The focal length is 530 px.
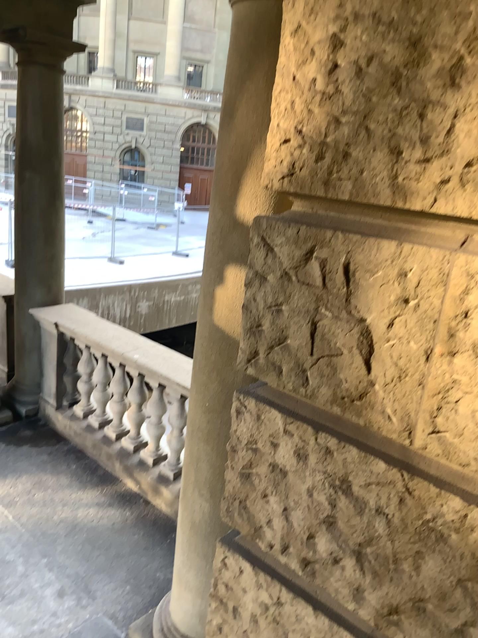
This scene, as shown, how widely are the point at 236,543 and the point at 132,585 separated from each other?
1.62m

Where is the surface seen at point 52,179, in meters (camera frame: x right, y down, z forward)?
(-1.53, -1.09, 4.37)

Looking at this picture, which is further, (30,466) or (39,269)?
(39,269)

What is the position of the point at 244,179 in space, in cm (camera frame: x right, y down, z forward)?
(2, -47, 190)

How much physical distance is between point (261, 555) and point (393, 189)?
1.15 metres

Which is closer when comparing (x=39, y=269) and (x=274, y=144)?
(x=274, y=144)

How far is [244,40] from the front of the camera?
5.90ft

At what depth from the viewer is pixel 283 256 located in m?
1.35

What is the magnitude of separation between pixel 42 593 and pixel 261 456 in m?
2.09

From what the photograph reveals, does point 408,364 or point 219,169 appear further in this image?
point 219,169

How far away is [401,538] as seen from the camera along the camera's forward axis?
4.08 feet

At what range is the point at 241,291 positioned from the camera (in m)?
1.85

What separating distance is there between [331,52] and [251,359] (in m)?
0.79

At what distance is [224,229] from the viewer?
1.98m

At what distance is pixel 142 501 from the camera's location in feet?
12.1

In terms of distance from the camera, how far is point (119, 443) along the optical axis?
4066 mm

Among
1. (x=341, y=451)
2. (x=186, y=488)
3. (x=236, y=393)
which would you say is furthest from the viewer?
(x=186, y=488)

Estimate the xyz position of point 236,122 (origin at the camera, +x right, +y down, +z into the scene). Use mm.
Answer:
(-6, -680, 1897)

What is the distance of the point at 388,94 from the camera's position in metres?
1.12

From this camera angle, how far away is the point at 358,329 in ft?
4.07

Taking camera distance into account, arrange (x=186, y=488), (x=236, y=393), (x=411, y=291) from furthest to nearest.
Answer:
(x=186, y=488), (x=236, y=393), (x=411, y=291)

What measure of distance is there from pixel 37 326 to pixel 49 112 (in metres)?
1.79

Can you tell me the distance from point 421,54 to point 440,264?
0.42 m
